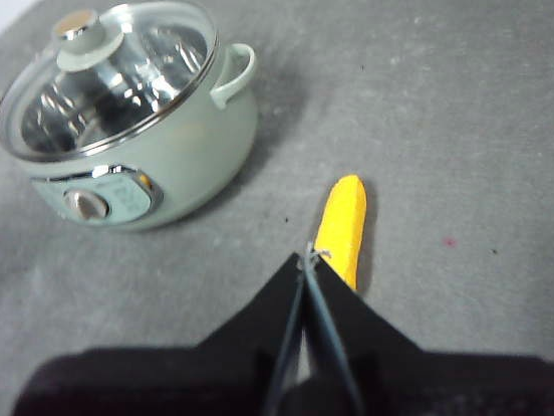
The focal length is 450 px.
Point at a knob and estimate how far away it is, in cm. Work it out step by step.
Position in the image: (84, 202)
Edge pixels: (65, 204), (107, 204)
Apparent size = 107 − 65 = 42 px
True size ≈ 3.7 cm
Depth = focal length × true size / apparent size = 450 × 3.7 / 42 = 39.6 cm
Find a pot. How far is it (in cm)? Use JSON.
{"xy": [143, 68], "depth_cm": 54.6}
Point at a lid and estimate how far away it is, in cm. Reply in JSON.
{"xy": [75, 80], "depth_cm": 52.4}
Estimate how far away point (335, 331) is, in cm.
8.6
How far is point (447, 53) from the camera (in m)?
0.55
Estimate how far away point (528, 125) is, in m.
0.45
